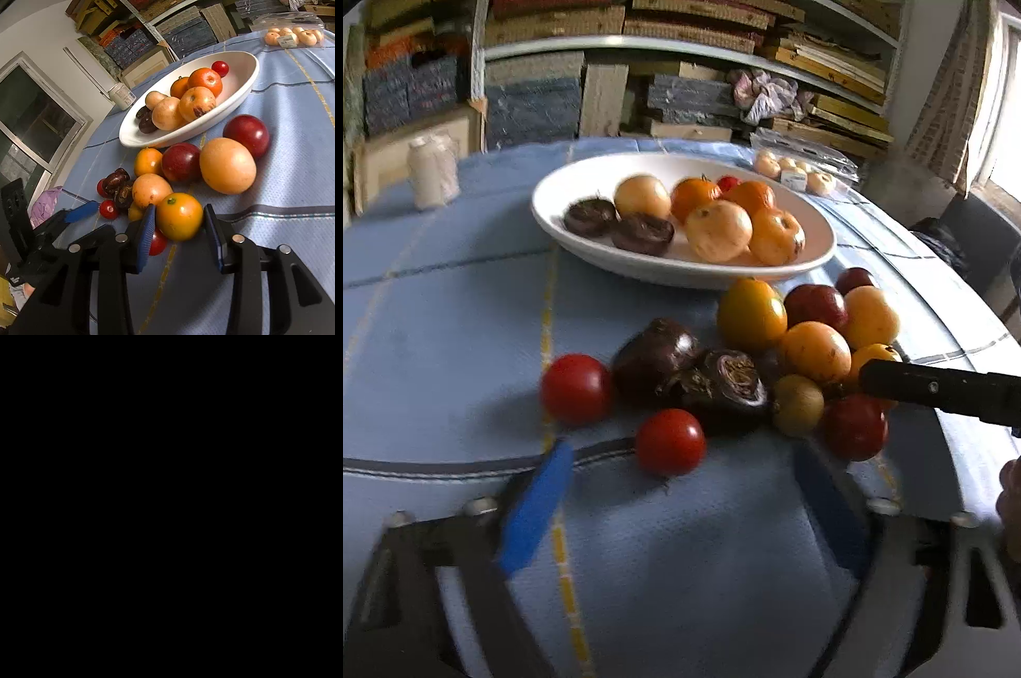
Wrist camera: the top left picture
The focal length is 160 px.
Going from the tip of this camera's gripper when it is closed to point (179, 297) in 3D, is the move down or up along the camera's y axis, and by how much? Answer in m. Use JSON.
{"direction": "down", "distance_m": 0.065}

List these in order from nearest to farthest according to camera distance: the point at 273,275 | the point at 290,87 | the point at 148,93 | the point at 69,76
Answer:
the point at 273,275, the point at 290,87, the point at 148,93, the point at 69,76

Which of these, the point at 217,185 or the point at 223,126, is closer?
the point at 217,185

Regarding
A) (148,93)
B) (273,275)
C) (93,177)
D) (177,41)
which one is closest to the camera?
(273,275)

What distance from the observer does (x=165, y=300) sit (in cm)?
9.7

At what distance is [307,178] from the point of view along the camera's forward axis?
84 millimetres

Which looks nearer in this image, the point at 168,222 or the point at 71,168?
the point at 168,222

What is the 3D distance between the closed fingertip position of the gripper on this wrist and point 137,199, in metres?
0.039

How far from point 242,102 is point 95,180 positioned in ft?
1.007

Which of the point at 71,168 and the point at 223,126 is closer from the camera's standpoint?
the point at 223,126

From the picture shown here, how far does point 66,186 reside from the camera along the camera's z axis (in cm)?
42.5

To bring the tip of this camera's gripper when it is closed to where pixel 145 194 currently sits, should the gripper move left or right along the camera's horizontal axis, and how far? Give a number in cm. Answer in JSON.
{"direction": "left", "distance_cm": 2.9}

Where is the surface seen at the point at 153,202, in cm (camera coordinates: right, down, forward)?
(-1.1, 2.8, 12.7)

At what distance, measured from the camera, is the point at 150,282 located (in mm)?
116

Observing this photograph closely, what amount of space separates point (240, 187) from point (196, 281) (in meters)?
0.078

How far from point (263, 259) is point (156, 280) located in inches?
3.81

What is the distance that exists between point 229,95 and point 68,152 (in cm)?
138.0

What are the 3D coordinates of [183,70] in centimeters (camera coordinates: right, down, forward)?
(3.2, -21.7, 30.7)

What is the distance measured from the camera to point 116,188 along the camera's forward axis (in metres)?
0.194

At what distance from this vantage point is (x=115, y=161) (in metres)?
0.299

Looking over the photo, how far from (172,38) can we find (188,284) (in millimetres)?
1494

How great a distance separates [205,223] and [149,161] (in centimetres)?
8.6

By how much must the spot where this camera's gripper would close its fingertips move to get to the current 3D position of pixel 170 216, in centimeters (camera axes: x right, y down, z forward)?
(-0.9, -0.5, -2.3)

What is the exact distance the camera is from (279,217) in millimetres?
86

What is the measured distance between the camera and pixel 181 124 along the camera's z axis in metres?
0.198

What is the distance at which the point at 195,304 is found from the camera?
0.083 m

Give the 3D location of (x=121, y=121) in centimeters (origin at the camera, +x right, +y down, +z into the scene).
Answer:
(-13.7, -13.5, 44.2)
